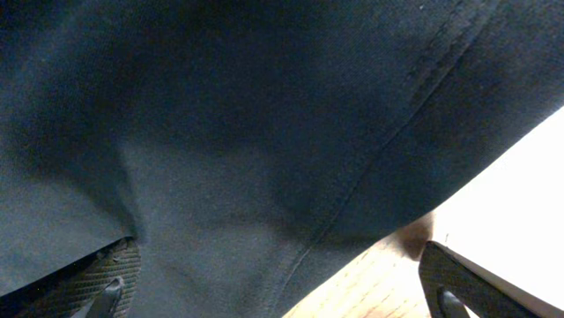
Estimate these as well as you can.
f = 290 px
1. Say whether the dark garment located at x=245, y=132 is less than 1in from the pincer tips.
Nope.
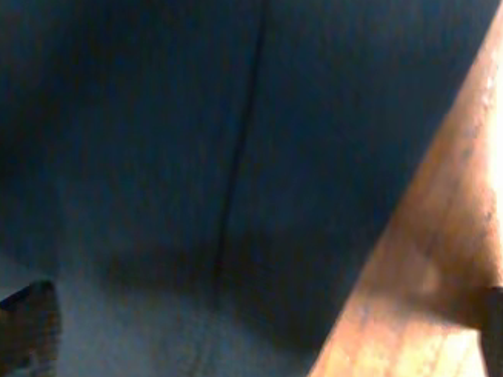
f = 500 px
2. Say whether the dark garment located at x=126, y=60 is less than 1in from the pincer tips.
Nope.
